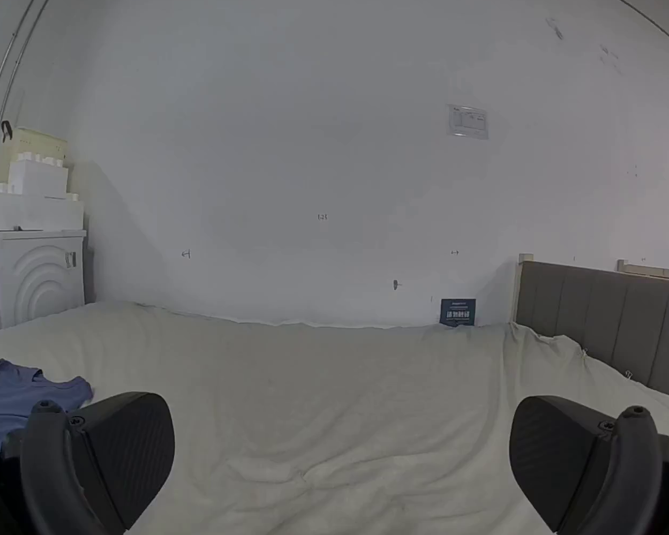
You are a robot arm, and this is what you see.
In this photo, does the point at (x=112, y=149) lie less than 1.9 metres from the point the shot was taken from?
yep
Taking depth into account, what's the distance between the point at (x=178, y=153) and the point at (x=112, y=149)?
0.46 metres
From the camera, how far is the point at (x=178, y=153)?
1.29 metres
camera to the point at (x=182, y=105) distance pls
1.27 metres
